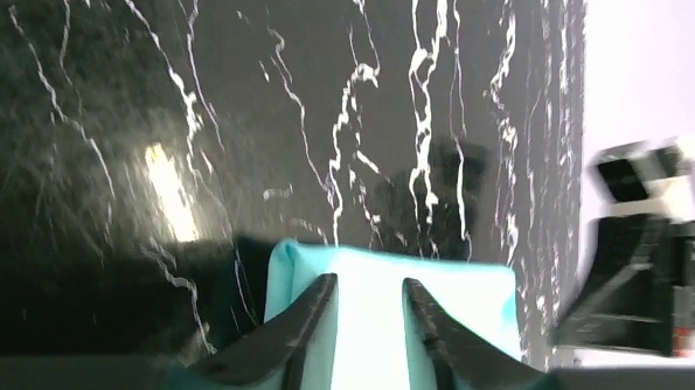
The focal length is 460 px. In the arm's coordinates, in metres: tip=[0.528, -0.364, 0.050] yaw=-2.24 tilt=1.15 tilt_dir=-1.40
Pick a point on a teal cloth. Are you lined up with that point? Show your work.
Teal cloth: pixel (467, 277)
Going straight down, the gripper lands at: (300, 275)
Gap right in the picture ≈ 0.120 m
Gap up in the picture ≈ -0.021 m
Picture right, in the arm's axes = (cos(yaw), sin(yaw)) = (cos(-2.24), sin(-2.24)) = (-0.620, -0.784)
Picture up, in the arm's axes = (-sin(yaw), cos(yaw)) = (0.784, -0.620)
Move = gap right × picture right + gap up × picture up = 0.120 × (-0.620, -0.784) + (-0.021) × (0.784, -0.620) = (-0.091, -0.081) m
Goal = tip + move = (0.528, -0.364) + (-0.091, -0.081) = (0.437, -0.445) m
Length of the move = √((-0.091)² + (-0.081)²) = 0.122 m
Lined up (within 0.02 m)? 0.122 ≥ 0.02, so no
